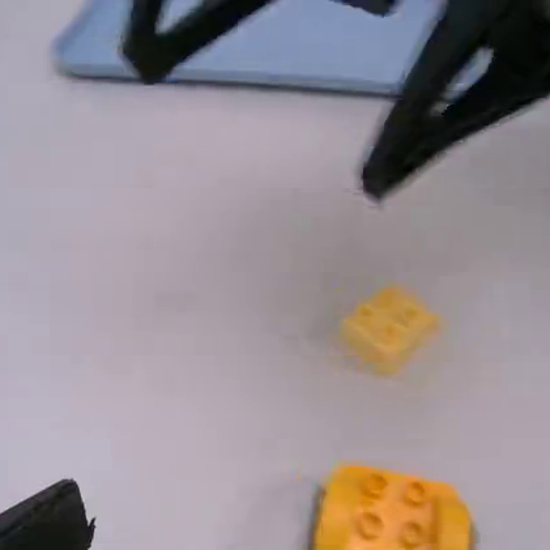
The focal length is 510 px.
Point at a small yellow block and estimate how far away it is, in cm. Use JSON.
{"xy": [388, 329], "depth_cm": 25.8}
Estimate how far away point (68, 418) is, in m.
0.233
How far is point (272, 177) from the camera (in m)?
0.363
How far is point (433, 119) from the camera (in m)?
0.141
